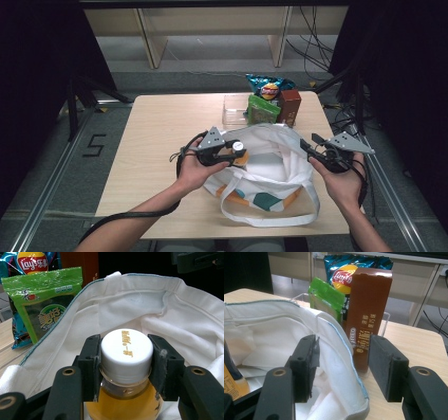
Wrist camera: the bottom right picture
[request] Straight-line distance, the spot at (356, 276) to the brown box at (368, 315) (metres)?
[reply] It comes to 0.061 metres.
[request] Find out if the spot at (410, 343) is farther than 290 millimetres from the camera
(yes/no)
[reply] Yes.
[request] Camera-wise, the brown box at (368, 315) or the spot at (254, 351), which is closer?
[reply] Going with the brown box at (368, 315).
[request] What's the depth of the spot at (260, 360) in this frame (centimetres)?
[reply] 28.5 centimetres or so.
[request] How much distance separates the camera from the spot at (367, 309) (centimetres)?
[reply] 23.0 centimetres, roughly.
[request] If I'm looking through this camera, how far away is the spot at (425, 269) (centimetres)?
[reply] It's 131.8 centimetres away.
